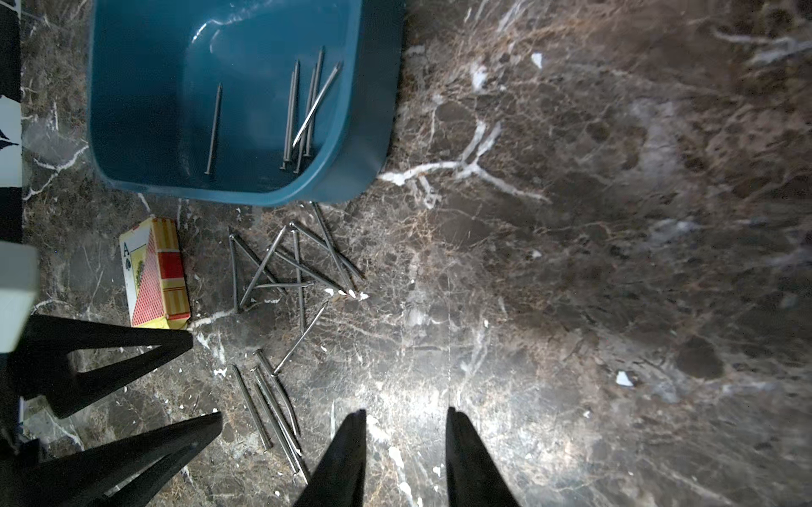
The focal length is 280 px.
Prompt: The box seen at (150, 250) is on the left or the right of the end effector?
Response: From what I can see, left.

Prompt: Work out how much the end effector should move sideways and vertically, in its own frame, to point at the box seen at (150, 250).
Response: Go 242 millimetres left and 25 millimetres down.

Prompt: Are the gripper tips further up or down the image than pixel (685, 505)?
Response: The gripper tips are further up in the image.

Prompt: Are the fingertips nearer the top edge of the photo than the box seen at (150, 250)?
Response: No.

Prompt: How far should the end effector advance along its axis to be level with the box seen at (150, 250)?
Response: About 181 millimetres along the axis.

